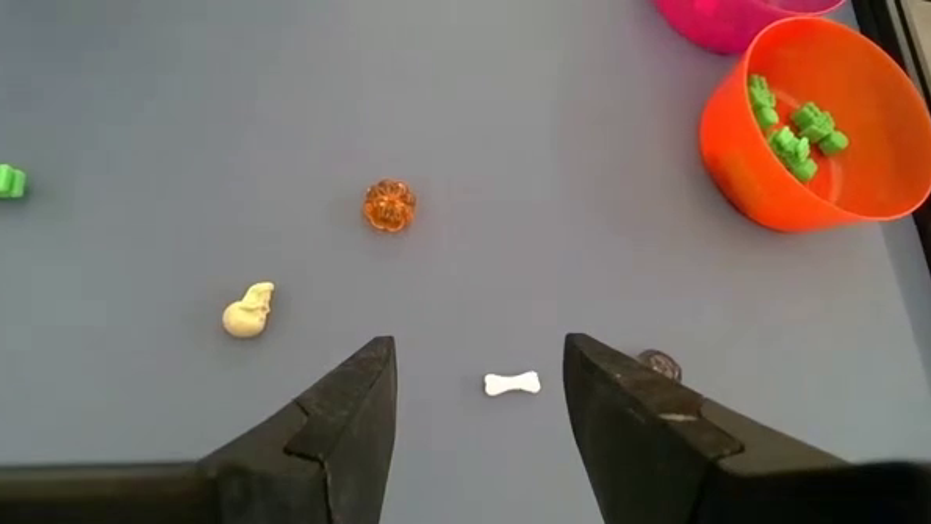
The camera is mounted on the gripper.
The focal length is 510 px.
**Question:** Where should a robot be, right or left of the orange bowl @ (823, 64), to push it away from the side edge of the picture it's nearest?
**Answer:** Right.

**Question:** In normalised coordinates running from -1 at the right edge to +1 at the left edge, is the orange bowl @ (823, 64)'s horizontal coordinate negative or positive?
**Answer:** Negative.

